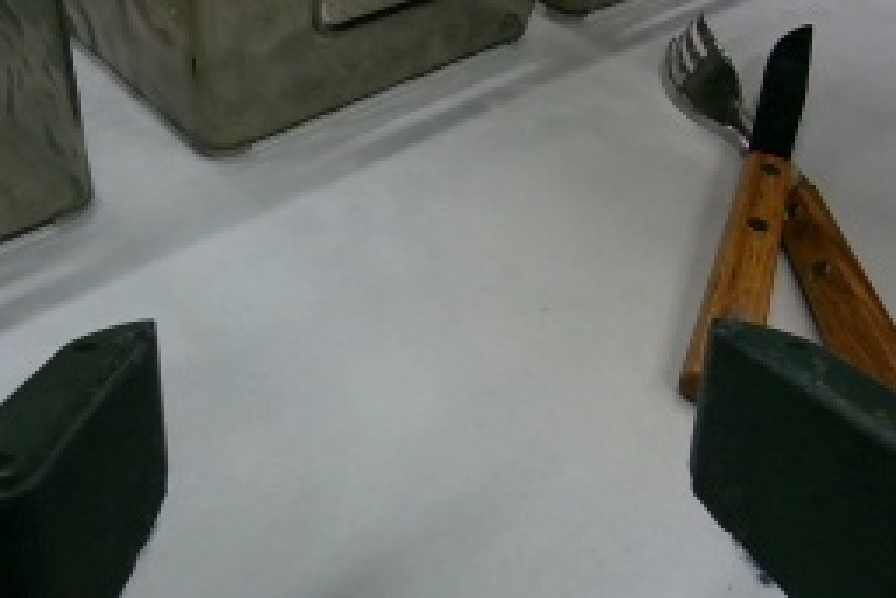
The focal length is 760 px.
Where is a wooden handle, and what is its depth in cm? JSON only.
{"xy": [740, 288], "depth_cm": 19.6}
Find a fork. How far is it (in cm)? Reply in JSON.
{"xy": [862, 337], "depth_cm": 18.8}
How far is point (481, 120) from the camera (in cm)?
25.6
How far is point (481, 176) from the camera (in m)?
0.235
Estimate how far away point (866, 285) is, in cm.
19.8
